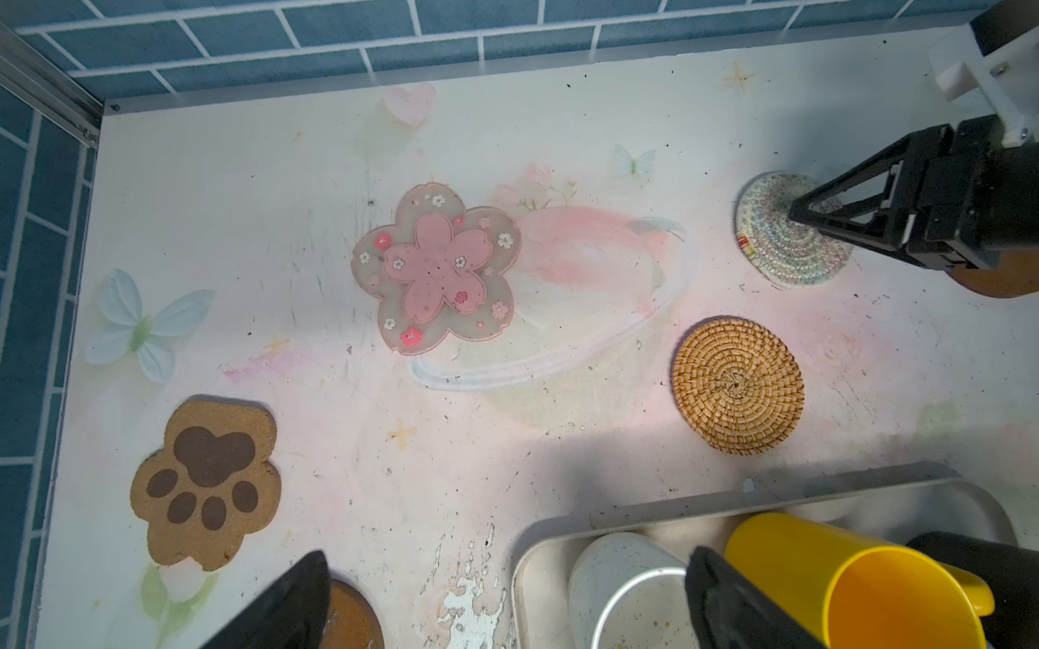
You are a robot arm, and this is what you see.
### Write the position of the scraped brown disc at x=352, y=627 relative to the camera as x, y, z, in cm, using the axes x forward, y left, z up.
26.7, 11.5, -19.5

